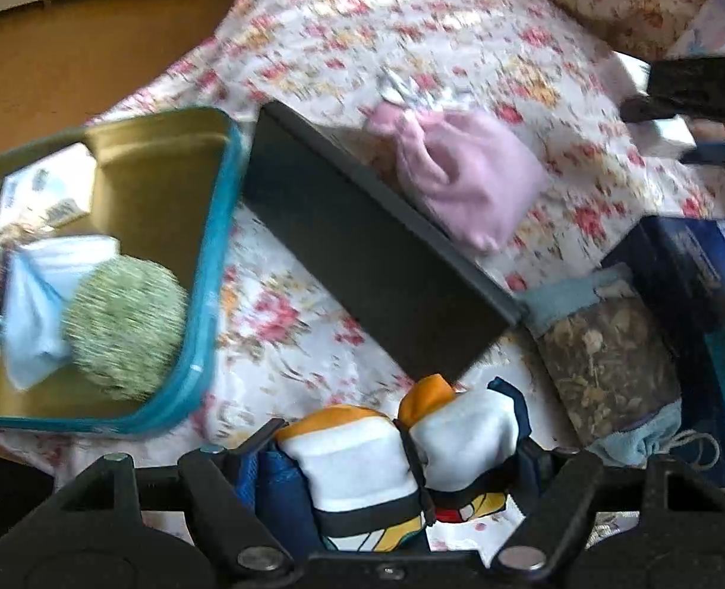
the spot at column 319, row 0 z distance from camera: 40 cm
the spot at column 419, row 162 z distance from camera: 24 cm
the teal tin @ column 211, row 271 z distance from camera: 21 cm
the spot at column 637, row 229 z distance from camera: 22 cm
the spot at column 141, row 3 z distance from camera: 115 cm
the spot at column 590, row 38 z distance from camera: 45 cm
